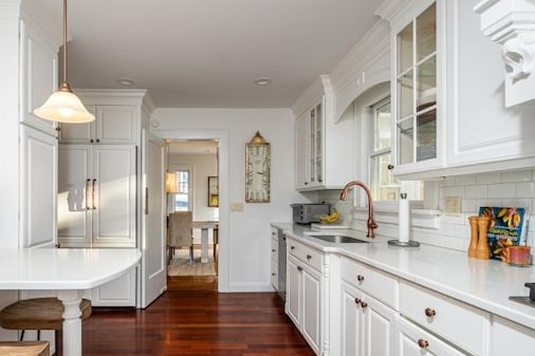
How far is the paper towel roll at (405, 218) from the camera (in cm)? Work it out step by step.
Edge pixels: (404, 192), (404, 243)
Physical size ≈ 32.2 cm
Size in the image = 243 - 192 = 51 px
Focal length ≈ 350 px
Distance from the camera = focal length · physical size / size in the image = 350 · 32.2 / 51 = 221.0 cm
